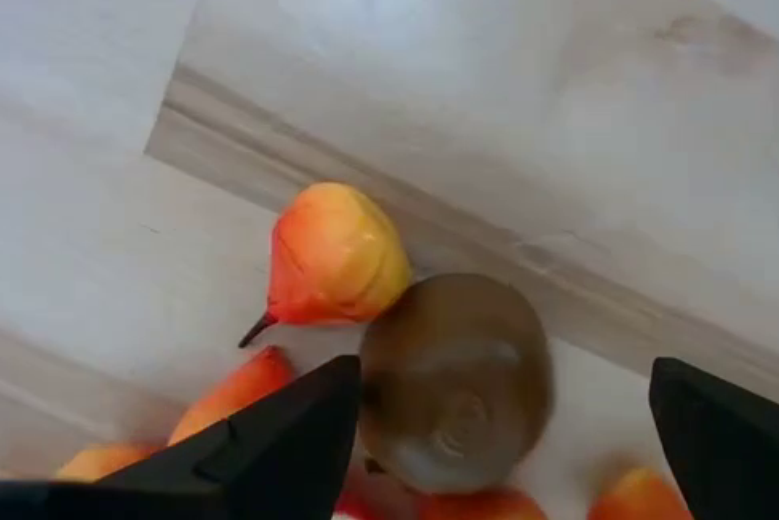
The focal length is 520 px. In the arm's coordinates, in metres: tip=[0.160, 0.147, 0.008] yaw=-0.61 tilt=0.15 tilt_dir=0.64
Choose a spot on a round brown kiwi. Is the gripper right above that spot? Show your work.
Round brown kiwi: pixel (456, 380)
Where the gripper would land: (509, 377)
Error right in the picture: about -0.011 m
Error up in the picture: about 0.001 m
Picture right, in the arm's axes = (cos(yaw), sin(yaw)) = (cos(-0.61), sin(-0.61)) = (0.820, -0.573)
Picture up, in the arm's axes = (-sin(yaw), cos(yaw)) = (0.573, 0.820)
Move = error right * picture right + error up * picture up = -0.011 * (0.820, -0.573) + 0.001 * (0.573, 0.820) = (-0.008, 0.007) m
New position = tip + move = (0.160, 0.147) + (-0.008, 0.007) = (0.152, 0.154) m
Distance to move = sqrt((-0.008)^2 + 0.007^2) = 0.011 m
Lined up (within 0.02 m)? 0.011 < 0.02, so yes
